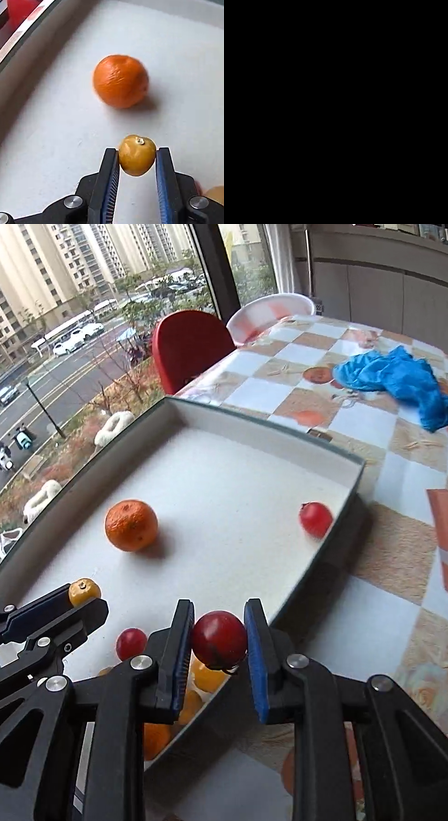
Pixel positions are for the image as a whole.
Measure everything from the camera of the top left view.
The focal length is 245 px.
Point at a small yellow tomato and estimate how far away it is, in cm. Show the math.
Pixel: (137, 155)
Endpoints: (131, 175), (141, 136)
Span in pixels = sqrt((141 - 131)^2 + (175 - 136)^2) = 40 px
Real span ≈ 2.0 cm
Distance from the camera = focal length * real span / span in pixels = 245 * 2.0 / 40 = 12.2 cm
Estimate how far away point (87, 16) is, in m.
0.241
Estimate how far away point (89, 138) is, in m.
0.165
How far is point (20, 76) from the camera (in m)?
0.182
